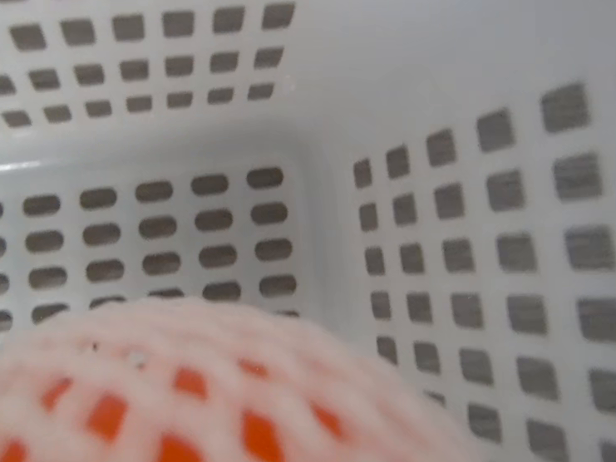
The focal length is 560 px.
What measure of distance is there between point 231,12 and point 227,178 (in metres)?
0.055

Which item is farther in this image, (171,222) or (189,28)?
(171,222)

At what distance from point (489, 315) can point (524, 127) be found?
34 mm

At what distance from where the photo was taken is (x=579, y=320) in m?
0.101

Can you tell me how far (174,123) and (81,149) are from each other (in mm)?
28

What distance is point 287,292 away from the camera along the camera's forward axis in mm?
162

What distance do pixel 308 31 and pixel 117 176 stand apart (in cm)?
6.5

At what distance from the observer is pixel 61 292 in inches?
5.77

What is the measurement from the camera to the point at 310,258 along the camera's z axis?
16.3 cm

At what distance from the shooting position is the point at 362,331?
157 mm

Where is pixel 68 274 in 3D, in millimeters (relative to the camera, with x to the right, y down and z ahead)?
(-68, 12, 147)

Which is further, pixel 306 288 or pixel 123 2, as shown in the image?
pixel 306 288

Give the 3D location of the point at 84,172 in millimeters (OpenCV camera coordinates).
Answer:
(-64, -16, 149)

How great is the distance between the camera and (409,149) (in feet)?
0.434

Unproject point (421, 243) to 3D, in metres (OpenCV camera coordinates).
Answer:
(0.023, 0.003, 0.132)

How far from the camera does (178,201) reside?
0.510 feet

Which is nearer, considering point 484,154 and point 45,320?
point 484,154

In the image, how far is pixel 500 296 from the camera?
0.115 m

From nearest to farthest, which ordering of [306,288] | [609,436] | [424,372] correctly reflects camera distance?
[609,436] < [424,372] < [306,288]

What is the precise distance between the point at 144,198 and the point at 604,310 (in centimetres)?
11.0

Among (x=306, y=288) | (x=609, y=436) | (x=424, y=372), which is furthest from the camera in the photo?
(x=306, y=288)

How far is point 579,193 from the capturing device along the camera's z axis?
9.8 cm
